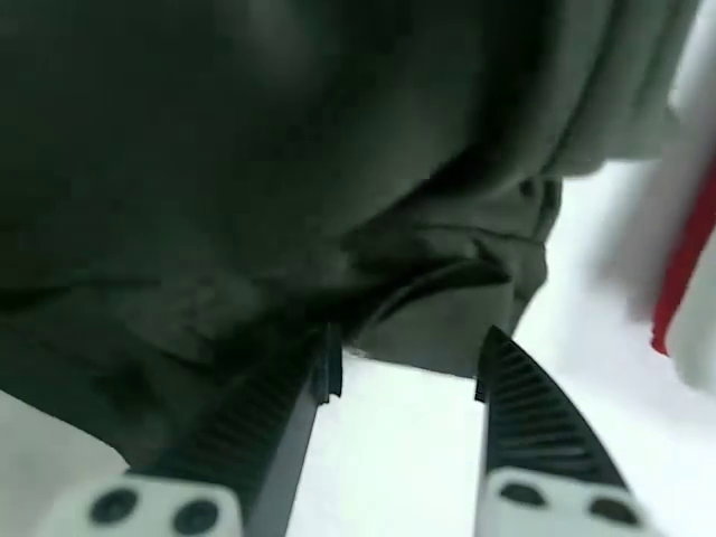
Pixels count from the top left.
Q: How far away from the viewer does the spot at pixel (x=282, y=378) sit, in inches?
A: 4.3in
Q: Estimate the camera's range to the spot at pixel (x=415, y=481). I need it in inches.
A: 7.5in
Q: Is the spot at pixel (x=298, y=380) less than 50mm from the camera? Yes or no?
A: no
